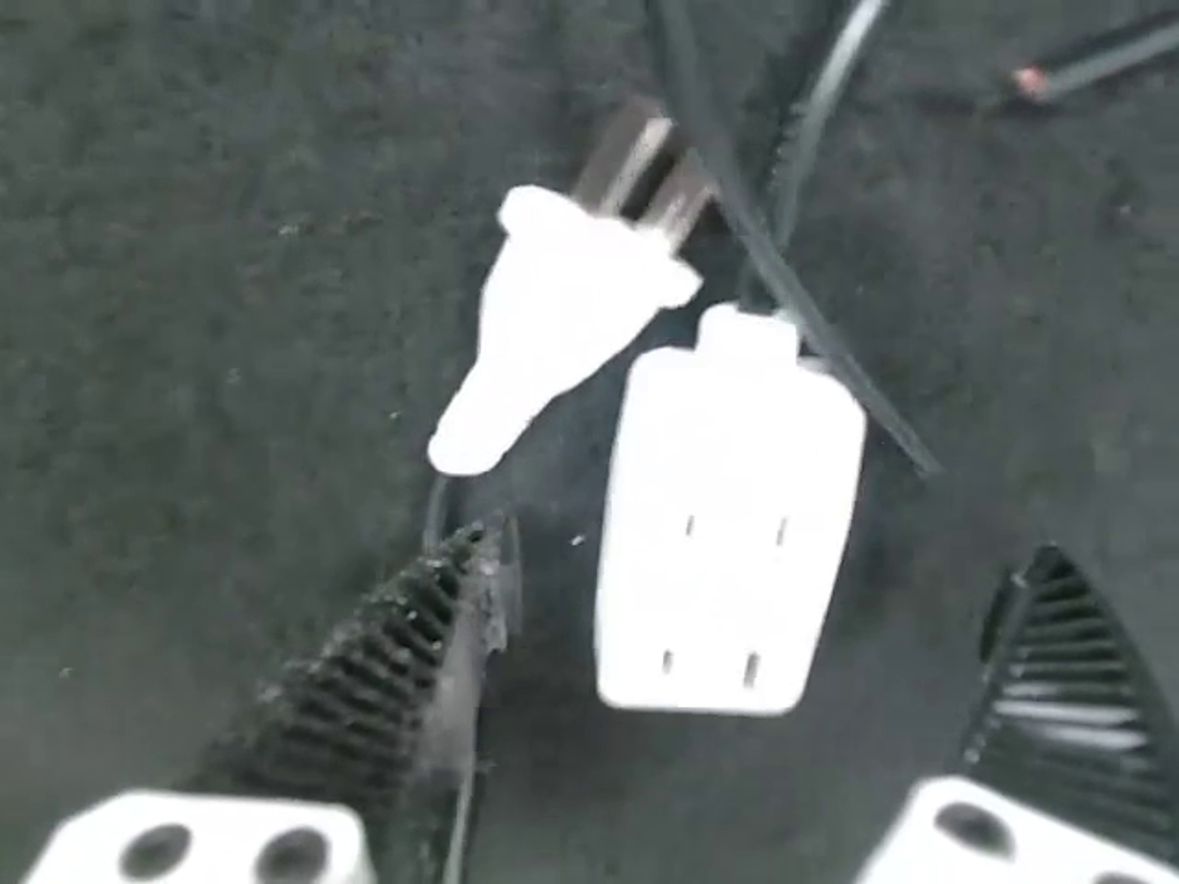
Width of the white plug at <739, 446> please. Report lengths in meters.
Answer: 0.032 m
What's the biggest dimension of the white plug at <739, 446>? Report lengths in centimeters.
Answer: 5.5 cm
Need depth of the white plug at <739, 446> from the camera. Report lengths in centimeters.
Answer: 10.7 cm
